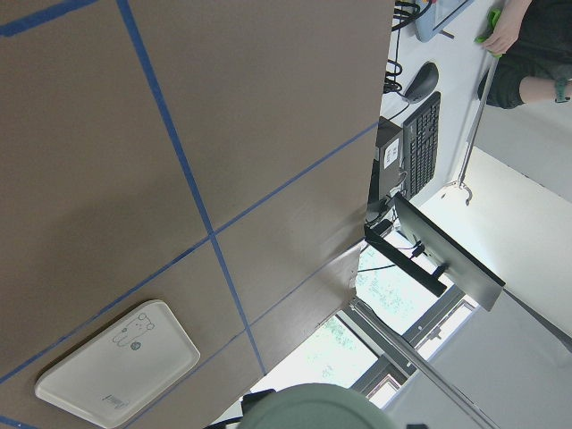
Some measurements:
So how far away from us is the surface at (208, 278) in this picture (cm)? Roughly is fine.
75 centimeters

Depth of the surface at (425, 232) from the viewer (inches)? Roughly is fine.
41 inches

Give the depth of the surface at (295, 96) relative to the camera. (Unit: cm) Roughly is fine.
61 centimeters

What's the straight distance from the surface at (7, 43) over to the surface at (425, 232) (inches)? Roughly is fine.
37 inches

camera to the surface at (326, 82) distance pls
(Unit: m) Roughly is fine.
0.63 meters

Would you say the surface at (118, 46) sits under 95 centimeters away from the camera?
Yes

